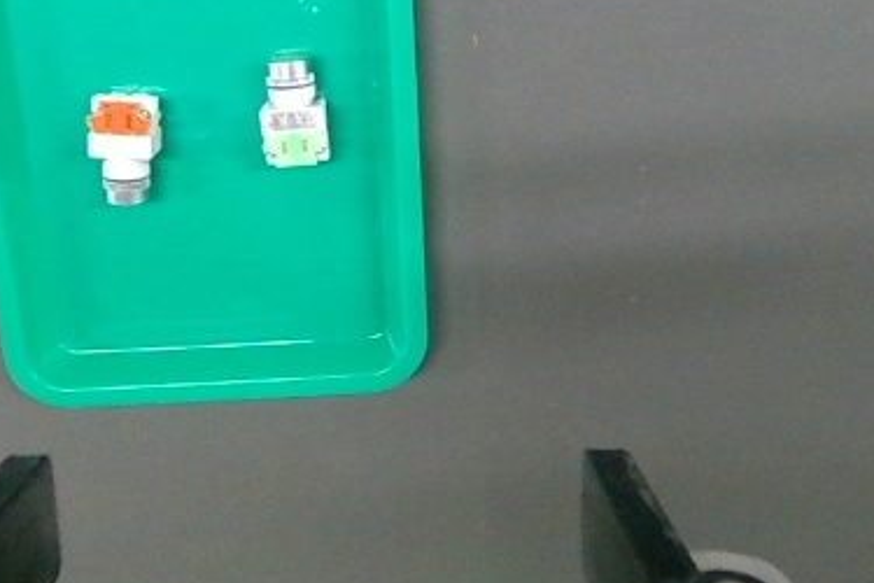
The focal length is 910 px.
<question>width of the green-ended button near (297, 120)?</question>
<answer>1.4 in</answer>
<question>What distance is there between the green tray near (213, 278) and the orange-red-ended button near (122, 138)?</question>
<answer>4.3 in</answer>
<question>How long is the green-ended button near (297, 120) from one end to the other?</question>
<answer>2.4 in</answer>
